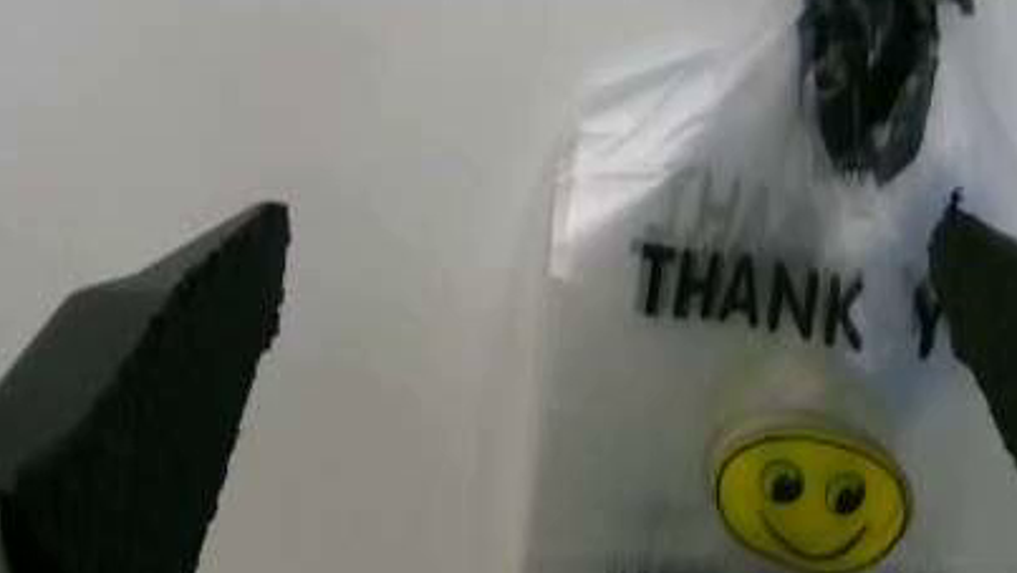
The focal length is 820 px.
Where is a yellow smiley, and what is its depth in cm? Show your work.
Pixel: (813, 498)
Opposite edges: (722, 462), (903, 534)
Apparent span = √((903 − 722)² + (534 − 462)²) = 195 px
Actual span ≈ 10.7 cm
Depth = focal length × actual span ÷ apparent span = 820 × 10.7 ÷ 195 = 45.0 cm
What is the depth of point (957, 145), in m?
0.44
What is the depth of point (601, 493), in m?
0.44
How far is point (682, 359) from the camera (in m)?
0.43
